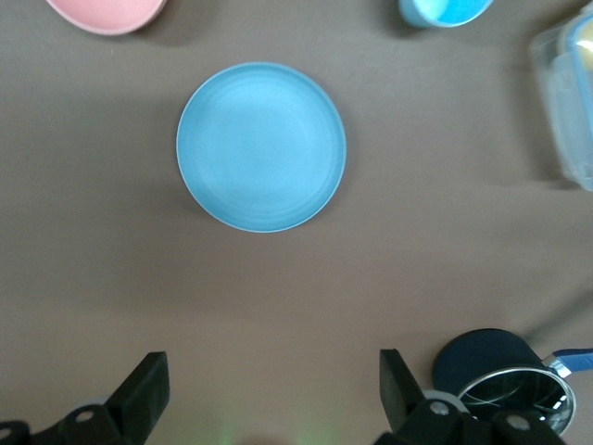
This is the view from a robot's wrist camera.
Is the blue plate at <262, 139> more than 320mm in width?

no

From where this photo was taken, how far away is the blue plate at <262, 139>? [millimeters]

roughly 437mm

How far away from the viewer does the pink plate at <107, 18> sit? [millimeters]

roughly 369mm

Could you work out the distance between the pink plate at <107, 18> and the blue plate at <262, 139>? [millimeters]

roughly 202mm

